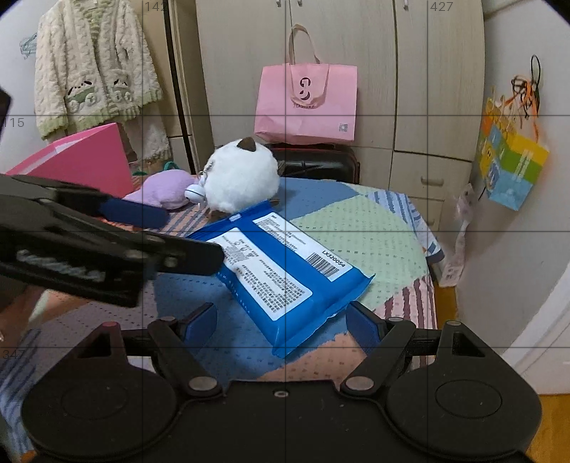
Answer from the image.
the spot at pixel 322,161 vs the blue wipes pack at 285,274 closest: The blue wipes pack at 285,274
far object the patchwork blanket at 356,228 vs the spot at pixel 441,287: The spot at pixel 441,287
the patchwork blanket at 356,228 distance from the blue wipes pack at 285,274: 10 cm
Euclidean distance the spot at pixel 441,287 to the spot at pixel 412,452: 117 cm
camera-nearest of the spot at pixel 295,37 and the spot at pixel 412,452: The spot at pixel 412,452
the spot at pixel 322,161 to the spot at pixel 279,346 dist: 69 cm
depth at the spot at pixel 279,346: 14 cm
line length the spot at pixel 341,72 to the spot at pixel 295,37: 22 cm
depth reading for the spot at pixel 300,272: 17 cm
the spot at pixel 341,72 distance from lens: 67 cm
